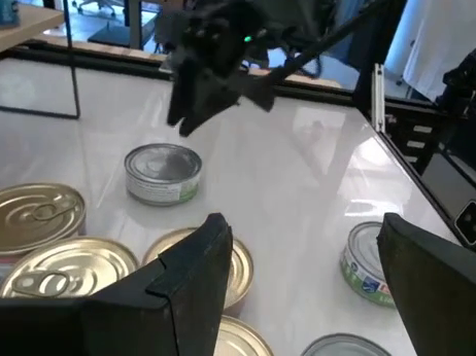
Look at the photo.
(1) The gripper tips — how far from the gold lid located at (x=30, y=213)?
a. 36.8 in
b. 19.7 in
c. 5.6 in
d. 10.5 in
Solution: d
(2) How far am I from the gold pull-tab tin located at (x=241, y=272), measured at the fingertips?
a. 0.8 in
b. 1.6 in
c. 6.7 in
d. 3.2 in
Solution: c
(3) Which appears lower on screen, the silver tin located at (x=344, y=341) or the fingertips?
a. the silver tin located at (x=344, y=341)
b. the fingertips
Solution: a
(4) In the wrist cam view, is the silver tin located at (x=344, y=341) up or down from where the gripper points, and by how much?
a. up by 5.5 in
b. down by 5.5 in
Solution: b
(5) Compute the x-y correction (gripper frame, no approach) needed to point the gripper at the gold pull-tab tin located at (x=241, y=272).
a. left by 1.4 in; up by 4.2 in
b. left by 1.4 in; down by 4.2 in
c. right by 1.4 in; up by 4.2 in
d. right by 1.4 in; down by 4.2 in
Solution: b
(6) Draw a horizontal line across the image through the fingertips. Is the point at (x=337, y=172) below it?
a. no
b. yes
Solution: a
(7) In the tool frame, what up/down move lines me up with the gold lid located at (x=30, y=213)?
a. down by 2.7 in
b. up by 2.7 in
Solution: a
